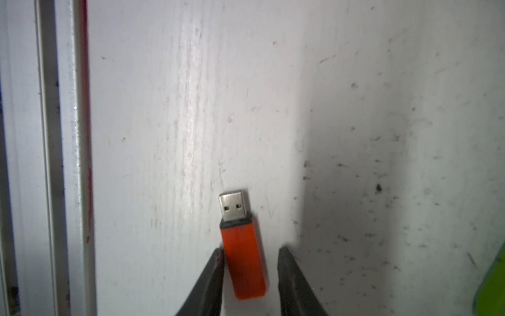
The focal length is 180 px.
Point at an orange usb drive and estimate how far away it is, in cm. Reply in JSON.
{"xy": [237, 226], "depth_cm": 8.7}
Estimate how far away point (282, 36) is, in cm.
8.3
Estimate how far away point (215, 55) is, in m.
0.085
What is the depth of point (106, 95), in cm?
8.9
